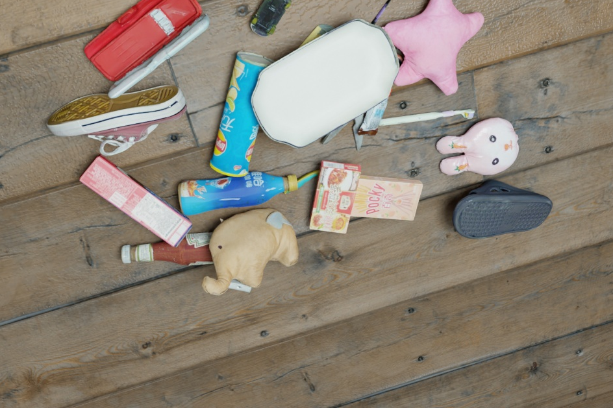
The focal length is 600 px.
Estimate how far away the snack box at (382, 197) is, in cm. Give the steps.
Edge pixels: (354, 195), (419, 200)
Actual span parallel to the image plane ≈ 13.0 cm
Span in the image = √((419 − 354)² + (200 − 195)²) = 65 px
Depth = focal length × actual span ÷ span in the image = 600 × 13.0 ÷ 65 = 120.0 cm
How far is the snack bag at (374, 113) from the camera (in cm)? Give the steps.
Edge pixels: (388, 96), (371, 135)
Actual span parallel to the image plane ≈ 7.7 cm
Span in the image = √((388 − 371)² + (135 − 96)²) = 43 px
Depth = focal length × actual span ÷ span in the image = 600 × 7.7 ÷ 43 = 107.4 cm
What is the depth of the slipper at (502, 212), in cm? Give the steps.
Edge pixels: (452, 218), (552, 202)
Actual span parallel to the image plane ≈ 21.0 cm
Span in the image = √((552 − 452)² + (218 − 202)²) = 101 px
Depth = focal length × actual span ÷ span in the image = 600 × 21.0 ÷ 101 = 124.8 cm
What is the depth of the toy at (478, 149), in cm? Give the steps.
Edge pixels: (439, 167), (517, 134)
Actual span parallel to the image plane ≈ 16.7 cm
Span in the image = √((517 − 439)² + (167 − 134)²) = 85 px
Depth = focal length × actual span ÷ span in the image = 600 × 16.7 ÷ 85 = 117.9 cm
